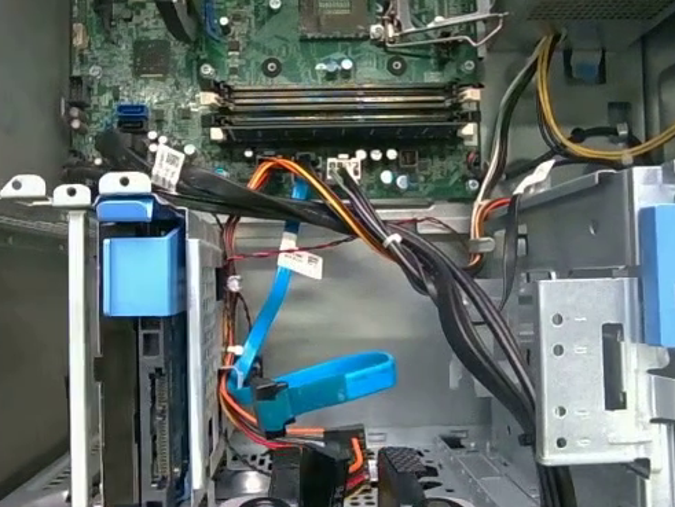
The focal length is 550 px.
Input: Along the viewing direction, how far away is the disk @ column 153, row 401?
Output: 181 millimeters
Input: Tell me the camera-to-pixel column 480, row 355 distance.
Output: 219 millimeters
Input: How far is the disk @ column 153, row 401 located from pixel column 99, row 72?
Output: 223 millimeters
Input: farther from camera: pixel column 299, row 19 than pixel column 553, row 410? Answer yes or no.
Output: yes
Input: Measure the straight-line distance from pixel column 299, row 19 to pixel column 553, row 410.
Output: 260 millimeters
